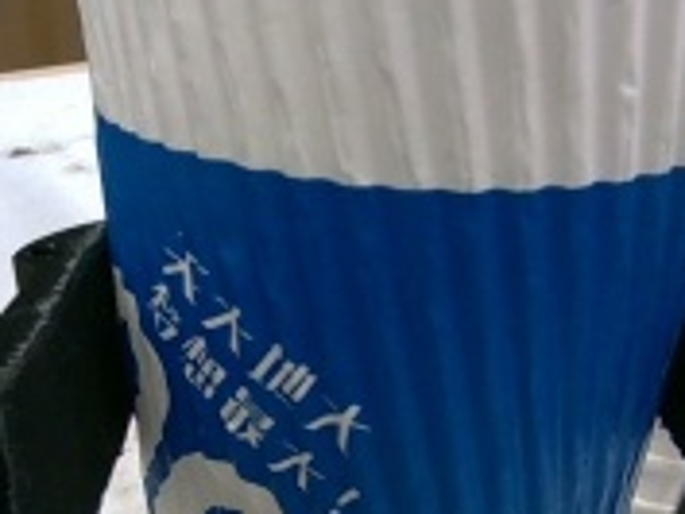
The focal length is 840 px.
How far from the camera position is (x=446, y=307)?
0.07m

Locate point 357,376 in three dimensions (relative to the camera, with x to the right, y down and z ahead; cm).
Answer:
(0.1, 1.1, 7.4)

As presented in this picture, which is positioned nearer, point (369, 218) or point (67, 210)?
point (369, 218)

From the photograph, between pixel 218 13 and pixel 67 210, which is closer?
pixel 218 13

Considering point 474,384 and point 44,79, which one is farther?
point 44,79

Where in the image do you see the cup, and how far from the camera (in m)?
[416, 307], 0.071 m

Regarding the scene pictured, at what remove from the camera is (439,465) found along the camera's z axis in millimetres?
76

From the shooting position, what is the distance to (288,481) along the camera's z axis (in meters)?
0.08

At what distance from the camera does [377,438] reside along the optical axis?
76mm

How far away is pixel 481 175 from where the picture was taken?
0.07 meters

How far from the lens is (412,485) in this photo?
0.08 metres

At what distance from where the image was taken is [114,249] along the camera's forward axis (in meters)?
0.09

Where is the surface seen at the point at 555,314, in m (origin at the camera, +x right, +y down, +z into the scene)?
(0.018, 0.005, 0.073)

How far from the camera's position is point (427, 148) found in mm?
66

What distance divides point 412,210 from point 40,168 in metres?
0.46
